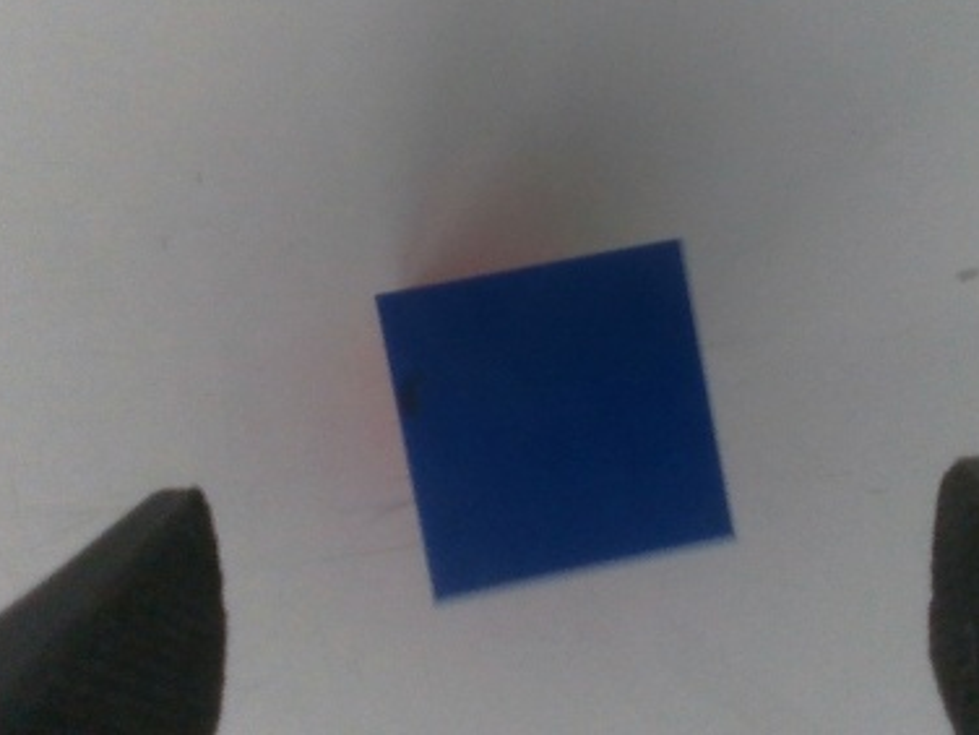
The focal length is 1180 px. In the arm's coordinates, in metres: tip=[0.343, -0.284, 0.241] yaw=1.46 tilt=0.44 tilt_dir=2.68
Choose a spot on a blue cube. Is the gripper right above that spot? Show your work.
Blue cube: pixel (542, 353)
Where the gripper would land: (501, 469)
Error right in the image ~ 0.008 m
Error up in the image ~ 0.020 m
Image right, in the arm's axes = (cos(yaw), sin(yaw)) = (cos(1.46), sin(1.46)) = (0.111, 0.994)
Image up, in the arm's axes = (-sin(yaw), cos(yaw)) = (-0.994, 0.111)
Move = error right * image right + error up * image up = 0.008 * (0.111, 0.994) + 0.020 * (-0.994, 0.111) = (-0.019, 0.010) m
Target = tip + move = (0.343, -0.284) + (-0.019, 0.010) = (0.324, -0.274) m
Length of the move = sqrt((-0.019)**2 + 0.010**2) = 0.021 m
Lined up (within 0.02 m)? 0.021 >= 0.02, so no
